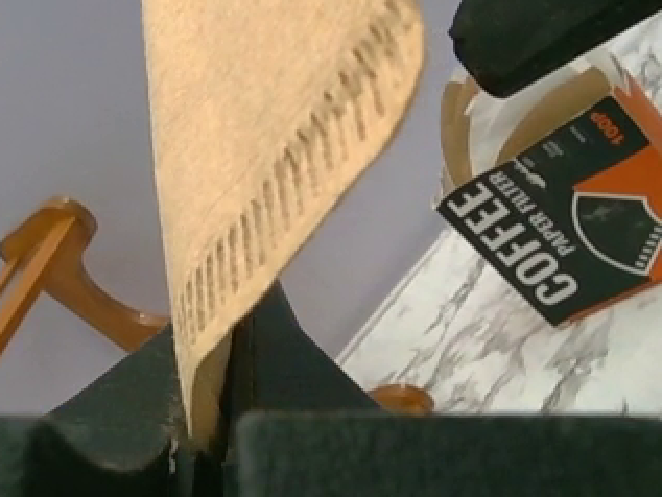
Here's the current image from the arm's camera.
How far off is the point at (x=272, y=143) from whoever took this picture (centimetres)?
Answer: 7.9
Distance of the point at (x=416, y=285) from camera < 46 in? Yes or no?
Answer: yes
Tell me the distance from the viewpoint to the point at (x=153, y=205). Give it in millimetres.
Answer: 678
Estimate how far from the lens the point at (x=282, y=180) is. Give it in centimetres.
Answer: 7.7
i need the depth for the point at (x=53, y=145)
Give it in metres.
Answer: 0.635
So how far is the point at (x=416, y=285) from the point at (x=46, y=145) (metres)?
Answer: 0.346
